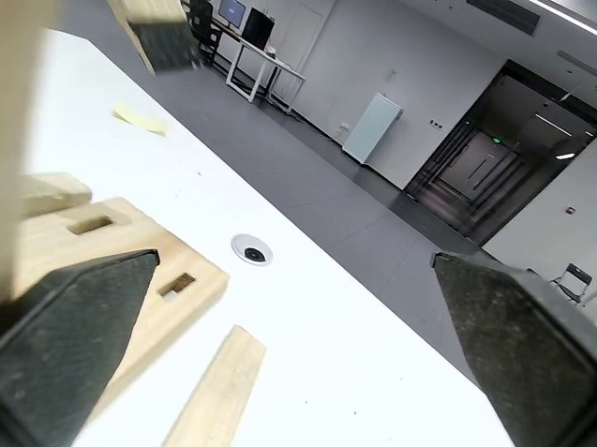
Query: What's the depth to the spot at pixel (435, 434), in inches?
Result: I'd estimate 10.1 inches.
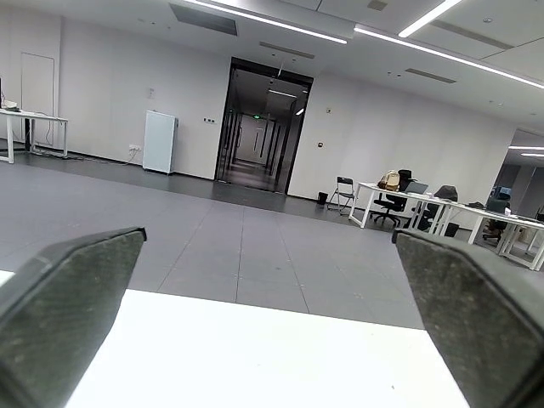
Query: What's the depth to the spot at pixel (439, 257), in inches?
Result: I'd estimate 3.1 inches.
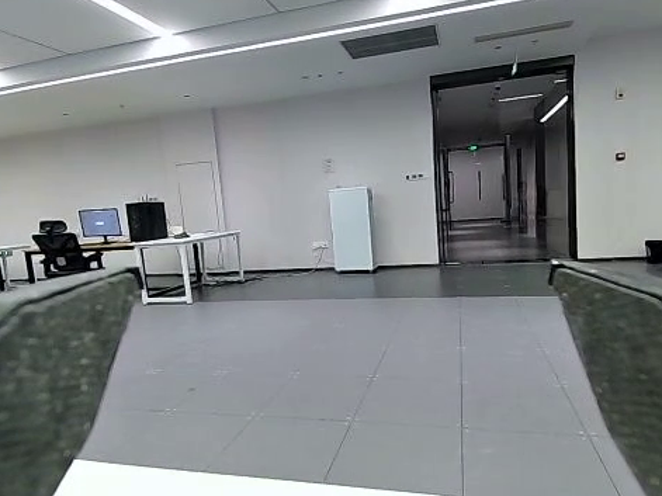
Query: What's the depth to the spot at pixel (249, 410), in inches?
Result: I'd estimate 77.8 inches.
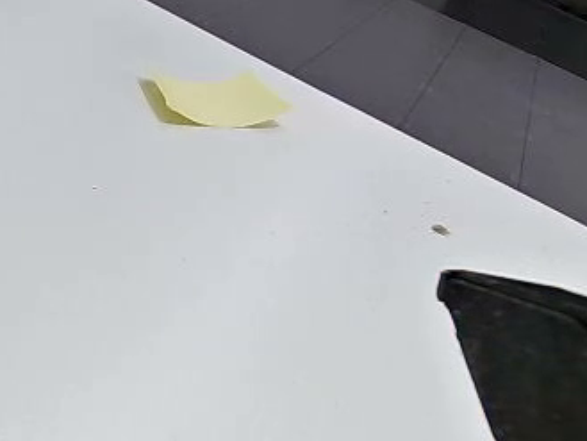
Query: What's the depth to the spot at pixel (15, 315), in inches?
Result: I'd estimate 6.9 inches.
